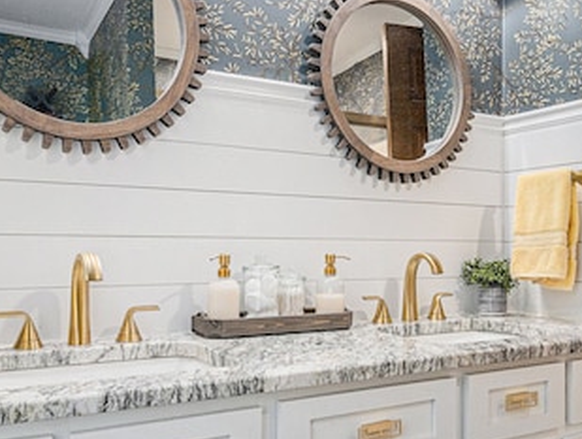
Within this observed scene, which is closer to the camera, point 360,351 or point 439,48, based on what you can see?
point 360,351

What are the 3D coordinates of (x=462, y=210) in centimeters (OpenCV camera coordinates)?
(65, -3, 245)

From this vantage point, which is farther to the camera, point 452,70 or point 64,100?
point 452,70

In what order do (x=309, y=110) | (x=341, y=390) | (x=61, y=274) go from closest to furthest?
(x=341, y=390) → (x=61, y=274) → (x=309, y=110)

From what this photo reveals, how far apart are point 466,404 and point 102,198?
1.11 meters

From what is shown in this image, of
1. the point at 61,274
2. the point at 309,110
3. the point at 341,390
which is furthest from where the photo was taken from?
the point at 309,110

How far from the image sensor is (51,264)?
1772 mm

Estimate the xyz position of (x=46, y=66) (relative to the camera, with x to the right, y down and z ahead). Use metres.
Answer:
(-0.64, -0.40, 1.81)

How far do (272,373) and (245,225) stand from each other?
78 centimetres

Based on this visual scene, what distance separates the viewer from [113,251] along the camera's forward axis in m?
1.85

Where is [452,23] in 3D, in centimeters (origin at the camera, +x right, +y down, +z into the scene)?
(62, -74, 250)

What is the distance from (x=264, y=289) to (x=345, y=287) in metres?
0.36

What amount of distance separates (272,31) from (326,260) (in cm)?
75

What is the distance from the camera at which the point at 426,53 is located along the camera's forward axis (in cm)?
243

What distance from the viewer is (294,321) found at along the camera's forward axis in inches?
75.3

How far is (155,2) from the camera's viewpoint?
196 centimetres

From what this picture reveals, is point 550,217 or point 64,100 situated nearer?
point 64,100

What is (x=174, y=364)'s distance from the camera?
5.69 ft

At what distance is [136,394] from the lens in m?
1.18

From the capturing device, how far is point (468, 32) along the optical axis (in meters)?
2.53

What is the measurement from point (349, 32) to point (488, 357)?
1.22m

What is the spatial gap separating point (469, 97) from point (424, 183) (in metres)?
0.40

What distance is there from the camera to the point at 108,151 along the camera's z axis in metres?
1.86
